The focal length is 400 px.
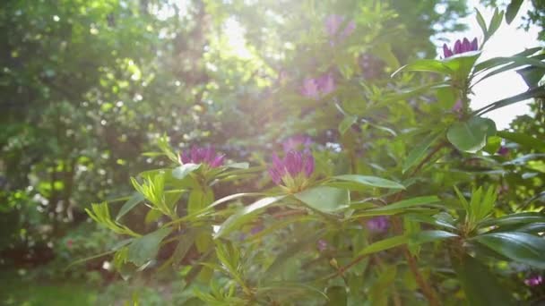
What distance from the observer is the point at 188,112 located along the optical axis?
424 centimetres

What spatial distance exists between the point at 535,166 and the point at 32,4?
4.83 meters

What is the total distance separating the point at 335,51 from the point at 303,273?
0.74 metres

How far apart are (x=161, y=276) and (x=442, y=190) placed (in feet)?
9.80

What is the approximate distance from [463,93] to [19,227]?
18.7 feet

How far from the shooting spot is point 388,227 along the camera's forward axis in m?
1.28

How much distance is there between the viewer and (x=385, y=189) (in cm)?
79

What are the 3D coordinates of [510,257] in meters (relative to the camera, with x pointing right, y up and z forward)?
(0.28, -0.12, 0.47)

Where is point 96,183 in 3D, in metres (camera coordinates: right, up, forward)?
(-2.11, -0.37, 4.79)

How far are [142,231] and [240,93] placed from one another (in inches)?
63.1

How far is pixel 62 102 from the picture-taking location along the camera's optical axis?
4.64 m

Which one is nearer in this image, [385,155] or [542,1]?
[542,1]

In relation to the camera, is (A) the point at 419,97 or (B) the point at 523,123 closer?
(B) the point at 523,123

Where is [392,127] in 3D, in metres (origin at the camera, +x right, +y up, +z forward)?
(0.36, 0.08, 1.20)

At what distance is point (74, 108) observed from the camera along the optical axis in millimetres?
4645

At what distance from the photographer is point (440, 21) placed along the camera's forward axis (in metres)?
2.44

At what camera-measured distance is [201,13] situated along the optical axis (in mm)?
5219

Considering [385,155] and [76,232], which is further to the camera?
[76,232]

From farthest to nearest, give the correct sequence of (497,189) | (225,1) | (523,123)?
(225,1), (497,189), (523,123)

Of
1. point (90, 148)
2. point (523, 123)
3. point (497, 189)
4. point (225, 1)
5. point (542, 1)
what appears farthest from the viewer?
point (90, 148)

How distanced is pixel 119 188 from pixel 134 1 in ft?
8.68

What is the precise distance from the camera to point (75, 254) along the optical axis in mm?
4453

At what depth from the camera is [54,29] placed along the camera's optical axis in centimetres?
445
